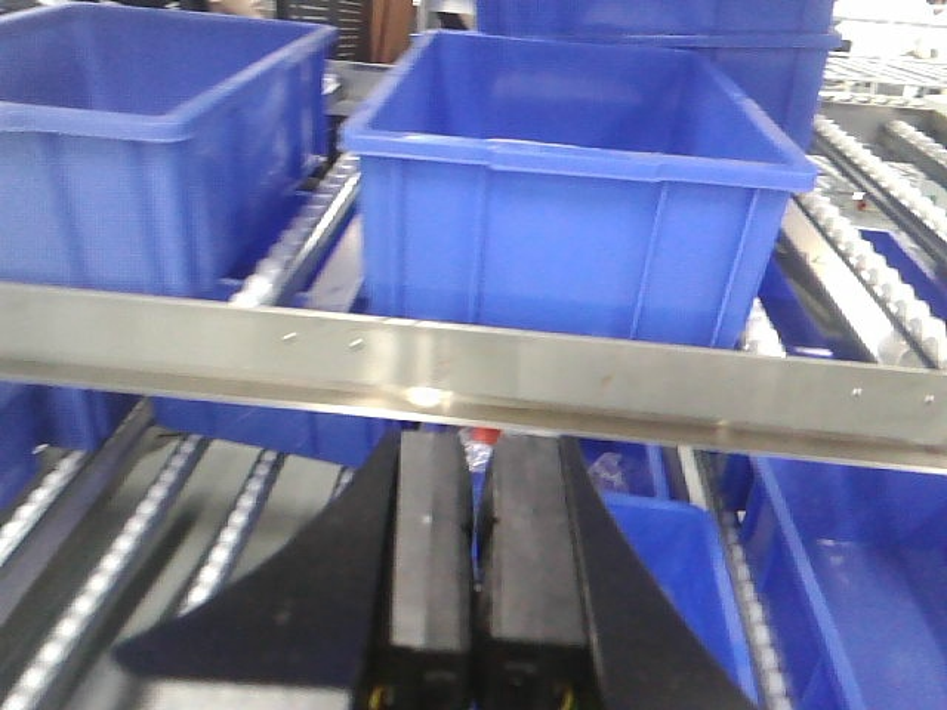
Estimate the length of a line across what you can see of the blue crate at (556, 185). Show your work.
Real size: about 32.2 cm
Opposite edges: (363, 167), (782, 206)
Size in the image = sqrt((782 - 363)^2 + (206 - 167)^2) = 421 px
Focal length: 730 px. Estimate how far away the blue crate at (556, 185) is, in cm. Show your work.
Distance from the camera = focal length * real size / size in the image = 730 * 32.2 / 421 = 55.8 cm
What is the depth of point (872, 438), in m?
0.620
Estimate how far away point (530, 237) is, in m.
0.587
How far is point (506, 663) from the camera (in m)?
0.079
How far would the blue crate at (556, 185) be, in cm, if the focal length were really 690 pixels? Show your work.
Distance from the camera = focal length * real size / size in the image = 690 * 32.2 / 421 = 52.8 cm
